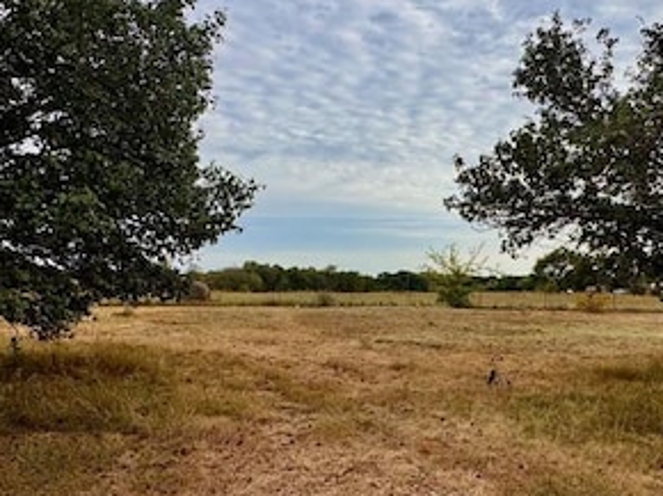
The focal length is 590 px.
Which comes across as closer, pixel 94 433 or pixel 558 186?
pixel 94 433

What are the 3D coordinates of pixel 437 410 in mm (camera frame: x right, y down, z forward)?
(1682, 2508, 8721)

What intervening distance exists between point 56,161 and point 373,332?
14433 millimetres

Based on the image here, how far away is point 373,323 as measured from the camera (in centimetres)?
2499

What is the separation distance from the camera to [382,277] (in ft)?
202

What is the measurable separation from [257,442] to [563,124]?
7.07m

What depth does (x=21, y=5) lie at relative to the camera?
321 inches

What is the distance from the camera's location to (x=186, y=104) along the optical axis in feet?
30.8

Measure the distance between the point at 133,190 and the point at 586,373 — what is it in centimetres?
915

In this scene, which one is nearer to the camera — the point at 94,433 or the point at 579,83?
the point at 94,433

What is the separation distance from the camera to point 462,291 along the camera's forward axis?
39.7m

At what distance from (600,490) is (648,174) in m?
5.53

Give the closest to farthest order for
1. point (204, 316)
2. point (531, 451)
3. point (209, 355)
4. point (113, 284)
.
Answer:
point (531, 451) < point (113, 284) < point (209, 355) < point (204, 316)

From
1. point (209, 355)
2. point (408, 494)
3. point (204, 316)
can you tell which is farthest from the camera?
point (204, 316)

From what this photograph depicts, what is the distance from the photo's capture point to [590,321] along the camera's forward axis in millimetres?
29225

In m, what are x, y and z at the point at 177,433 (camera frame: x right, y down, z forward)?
(-1.86, 2.37, 7.66)

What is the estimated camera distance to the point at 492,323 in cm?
2600

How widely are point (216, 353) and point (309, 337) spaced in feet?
17.8

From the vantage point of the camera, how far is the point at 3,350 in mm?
13127

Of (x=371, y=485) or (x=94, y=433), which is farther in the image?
(x=94, y=433)

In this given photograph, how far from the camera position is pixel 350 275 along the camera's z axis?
199 feet

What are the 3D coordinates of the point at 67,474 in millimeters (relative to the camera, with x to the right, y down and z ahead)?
(-2575, 2310, 6242)

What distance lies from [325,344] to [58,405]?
9466mm
